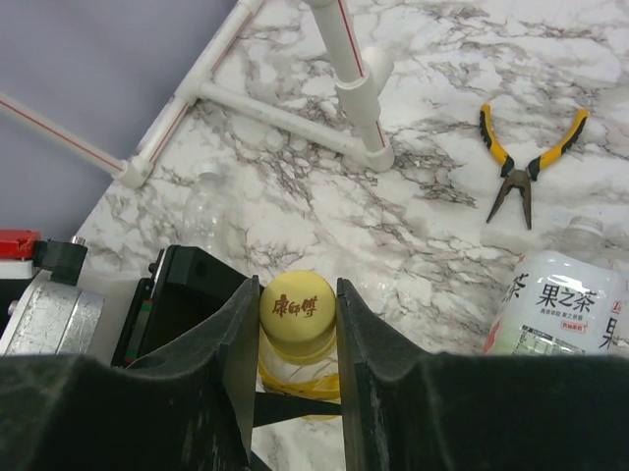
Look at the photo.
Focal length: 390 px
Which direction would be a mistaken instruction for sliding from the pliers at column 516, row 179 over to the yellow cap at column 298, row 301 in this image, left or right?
right
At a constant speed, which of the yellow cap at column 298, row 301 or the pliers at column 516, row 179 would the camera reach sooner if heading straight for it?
the yellow cap
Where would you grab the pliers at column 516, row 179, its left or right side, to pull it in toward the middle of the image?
left
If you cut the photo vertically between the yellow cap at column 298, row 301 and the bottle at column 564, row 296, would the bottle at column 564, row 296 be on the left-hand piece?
no
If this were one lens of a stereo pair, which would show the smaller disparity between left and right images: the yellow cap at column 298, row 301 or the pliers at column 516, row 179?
the pliers
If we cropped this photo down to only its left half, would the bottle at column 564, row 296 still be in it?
no
